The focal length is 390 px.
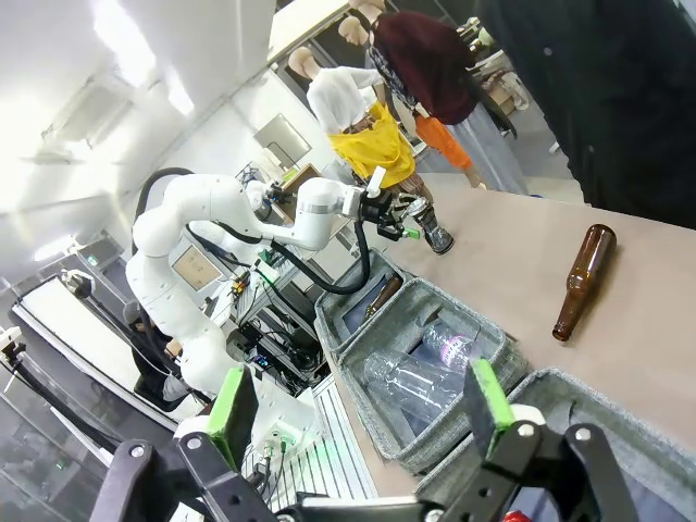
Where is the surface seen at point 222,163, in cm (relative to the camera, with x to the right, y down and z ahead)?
(-182.8, -153.8, 540.4)

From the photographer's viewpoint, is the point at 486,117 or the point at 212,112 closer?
the point at 486,117

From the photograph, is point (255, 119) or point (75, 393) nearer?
point (75, 393)

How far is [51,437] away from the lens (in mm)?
2711

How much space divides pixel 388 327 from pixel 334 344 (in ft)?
0.632

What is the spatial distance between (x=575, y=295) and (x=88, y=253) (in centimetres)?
571.6

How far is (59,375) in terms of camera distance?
293.5 centimetres

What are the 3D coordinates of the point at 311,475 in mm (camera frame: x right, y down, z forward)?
(-88, 492, 854)

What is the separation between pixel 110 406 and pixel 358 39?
386.8 cm

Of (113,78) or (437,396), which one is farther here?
(113,78)

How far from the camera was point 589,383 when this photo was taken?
407mm

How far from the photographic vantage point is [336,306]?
101.9cm

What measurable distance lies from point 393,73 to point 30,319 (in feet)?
12.476

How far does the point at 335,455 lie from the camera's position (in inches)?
33.73

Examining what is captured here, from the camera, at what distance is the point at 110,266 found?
16.127 ft

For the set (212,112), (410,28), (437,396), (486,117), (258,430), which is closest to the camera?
(437,396)

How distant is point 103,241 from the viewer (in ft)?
16.819

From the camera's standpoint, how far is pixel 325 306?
3.317ft

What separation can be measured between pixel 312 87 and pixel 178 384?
7.617 ft

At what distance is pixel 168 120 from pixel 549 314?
15.237ft

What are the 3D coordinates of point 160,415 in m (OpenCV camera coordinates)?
(-1.948, 1.517, 3.591)

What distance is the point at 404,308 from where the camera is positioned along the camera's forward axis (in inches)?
28.07

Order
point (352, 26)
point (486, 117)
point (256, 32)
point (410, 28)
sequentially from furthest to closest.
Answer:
point (256, 32)
point (352, 26)
point (486, 117)
point (410, 28)
